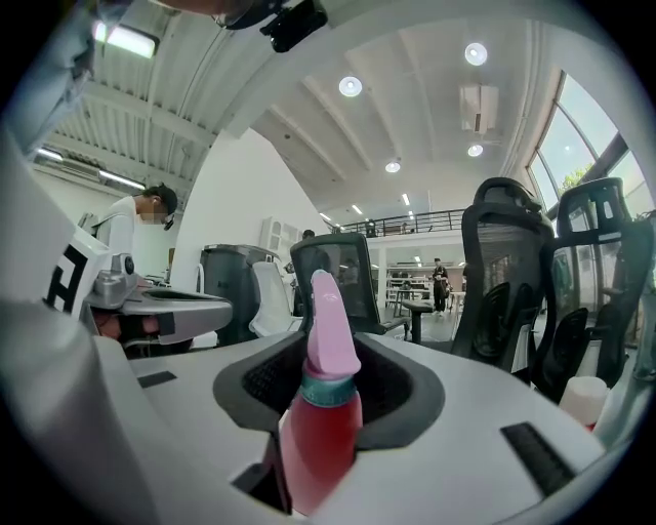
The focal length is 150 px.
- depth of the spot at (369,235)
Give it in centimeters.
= 568.6
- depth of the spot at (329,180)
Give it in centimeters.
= 668.7
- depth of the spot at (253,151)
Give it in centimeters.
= 246.7
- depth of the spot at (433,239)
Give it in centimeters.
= 421.8
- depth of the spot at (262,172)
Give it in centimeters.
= 268.1
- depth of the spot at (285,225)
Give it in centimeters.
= 296.4
